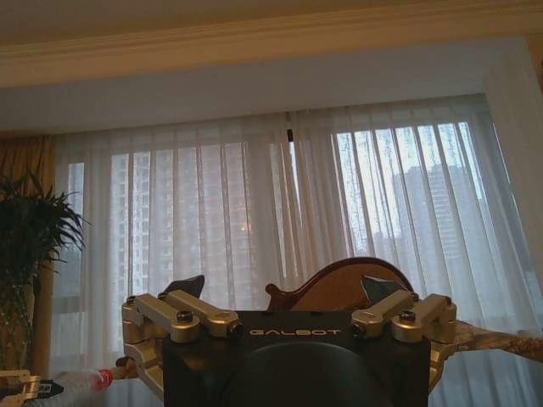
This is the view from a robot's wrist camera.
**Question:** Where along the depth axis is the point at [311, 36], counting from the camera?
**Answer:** The camera is 1.902 m from the point at [311, 36].

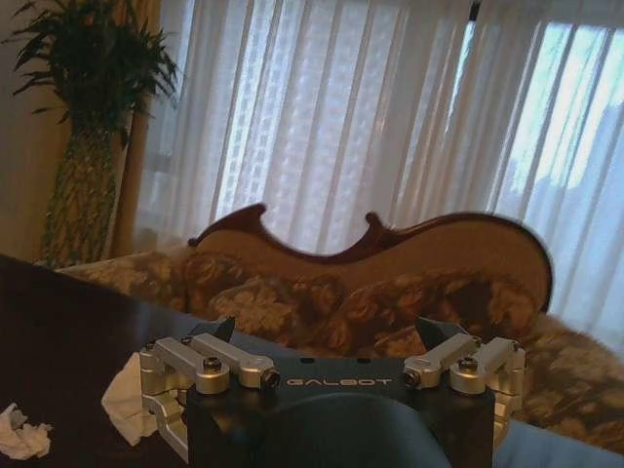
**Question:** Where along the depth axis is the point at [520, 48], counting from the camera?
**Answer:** The camera is 2.087 m from the point at [520, 48].

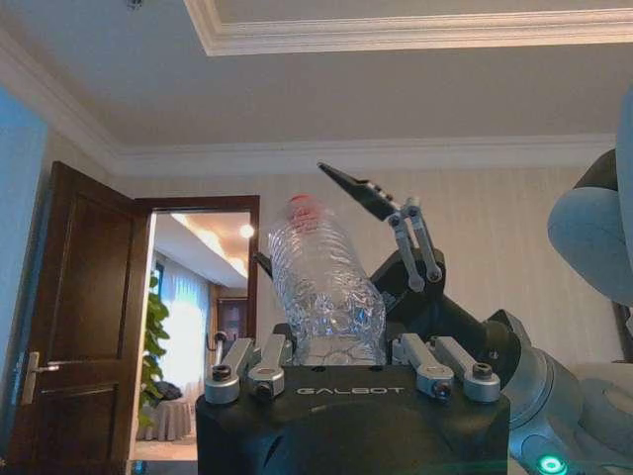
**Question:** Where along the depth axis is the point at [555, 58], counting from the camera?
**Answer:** The camera is 2.034 m from the point at [555, 58].

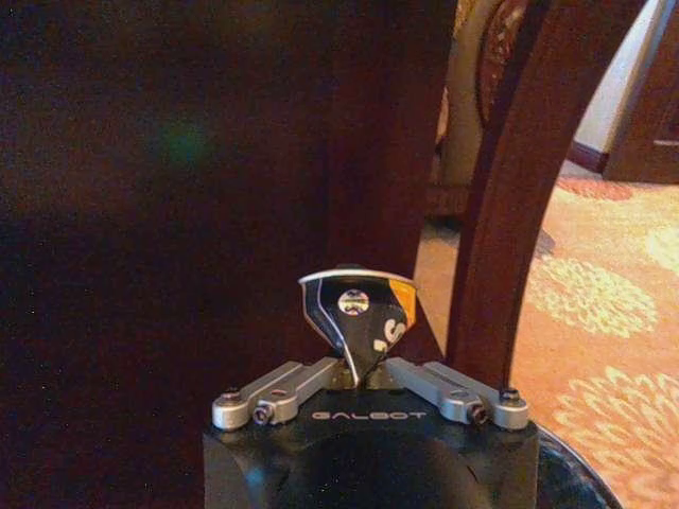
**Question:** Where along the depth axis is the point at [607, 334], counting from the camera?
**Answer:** The camera is 0.919 m from the point at [607, 334].

